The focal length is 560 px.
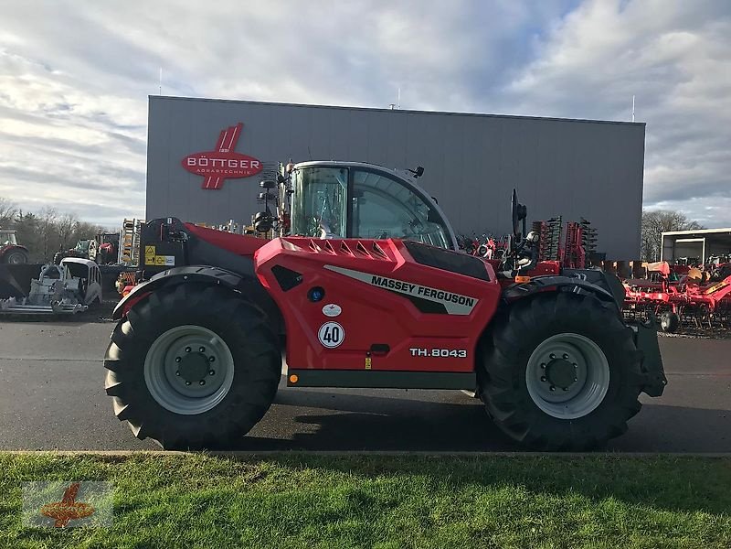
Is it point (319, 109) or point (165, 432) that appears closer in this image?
point (165, 432)

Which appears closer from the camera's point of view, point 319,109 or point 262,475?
point 262,475

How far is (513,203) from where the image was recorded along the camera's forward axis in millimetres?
4820

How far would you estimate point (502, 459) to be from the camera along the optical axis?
13.9 ft

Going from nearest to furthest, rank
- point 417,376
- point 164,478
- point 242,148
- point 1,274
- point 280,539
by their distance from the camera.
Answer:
1. point 280,539
2. point 164,478
3. point 417,376
4. point 1,274
5. point 242,148

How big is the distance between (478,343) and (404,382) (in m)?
0.69

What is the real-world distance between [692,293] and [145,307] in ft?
46.1

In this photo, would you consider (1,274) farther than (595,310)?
Yes

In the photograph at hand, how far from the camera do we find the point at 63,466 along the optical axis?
12.7 feet

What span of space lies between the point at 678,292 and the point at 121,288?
13715 mm

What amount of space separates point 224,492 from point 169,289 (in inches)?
67.6

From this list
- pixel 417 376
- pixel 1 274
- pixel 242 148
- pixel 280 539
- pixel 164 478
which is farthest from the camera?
pixel 242 148

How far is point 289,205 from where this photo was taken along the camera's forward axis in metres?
6.07

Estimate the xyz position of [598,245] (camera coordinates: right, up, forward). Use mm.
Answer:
(9905, 1226, 23734)

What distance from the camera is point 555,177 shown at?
23406mm

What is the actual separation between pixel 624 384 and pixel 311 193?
3.37m

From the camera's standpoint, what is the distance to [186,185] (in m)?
21.6

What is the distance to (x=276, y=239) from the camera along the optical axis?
4.96m

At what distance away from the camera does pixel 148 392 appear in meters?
4.36

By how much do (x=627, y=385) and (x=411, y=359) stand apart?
69.7 inches

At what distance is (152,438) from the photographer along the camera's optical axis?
4500mm

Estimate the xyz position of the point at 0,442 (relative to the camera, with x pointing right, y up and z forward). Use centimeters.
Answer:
(-305, -140, 466)

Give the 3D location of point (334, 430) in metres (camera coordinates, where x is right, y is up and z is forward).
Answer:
(-0.29, -1.47, 5.24)
